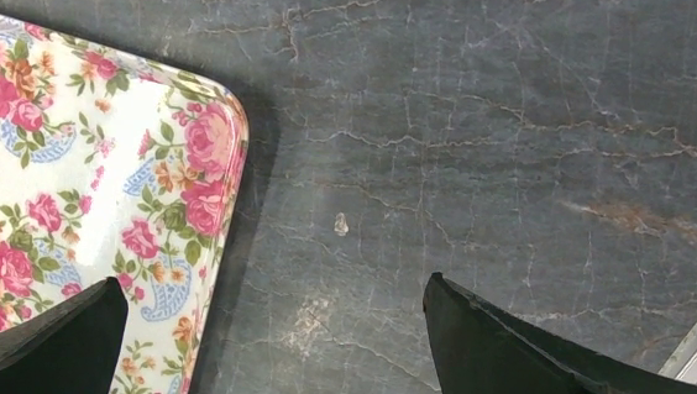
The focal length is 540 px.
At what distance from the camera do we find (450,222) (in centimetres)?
23.8

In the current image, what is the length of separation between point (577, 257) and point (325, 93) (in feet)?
0.415

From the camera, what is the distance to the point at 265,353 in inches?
10.31

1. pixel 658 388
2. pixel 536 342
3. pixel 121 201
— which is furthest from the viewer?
pixel 121 201

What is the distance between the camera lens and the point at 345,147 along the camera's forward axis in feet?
0.776

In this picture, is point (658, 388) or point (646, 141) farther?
point (646, 141)

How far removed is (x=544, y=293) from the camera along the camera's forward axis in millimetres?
240

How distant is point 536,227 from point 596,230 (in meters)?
0.023

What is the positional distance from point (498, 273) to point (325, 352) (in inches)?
3.49

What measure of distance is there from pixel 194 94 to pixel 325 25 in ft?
0.212

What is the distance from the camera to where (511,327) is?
107mm

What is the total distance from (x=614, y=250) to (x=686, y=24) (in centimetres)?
8.8

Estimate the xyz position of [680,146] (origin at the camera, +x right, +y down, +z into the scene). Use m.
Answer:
(0.126, -0.019, 0.223)

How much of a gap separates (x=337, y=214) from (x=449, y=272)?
56 millimetres

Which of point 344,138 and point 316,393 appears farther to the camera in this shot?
point 316,393

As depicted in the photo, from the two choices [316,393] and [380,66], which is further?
[316,393]

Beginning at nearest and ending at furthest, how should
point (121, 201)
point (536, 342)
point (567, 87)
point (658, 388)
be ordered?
point (658, 388), point (536, 342), point (567, 87), point (121, 201)

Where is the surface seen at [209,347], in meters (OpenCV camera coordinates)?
(-0.072, 0.078, 0.264)

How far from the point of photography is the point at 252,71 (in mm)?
234

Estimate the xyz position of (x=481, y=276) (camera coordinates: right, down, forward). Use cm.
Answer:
(5.7, 3.5, 24.2)

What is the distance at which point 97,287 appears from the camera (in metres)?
0.125

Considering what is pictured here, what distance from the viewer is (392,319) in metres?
0.250

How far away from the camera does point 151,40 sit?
0.236 metres
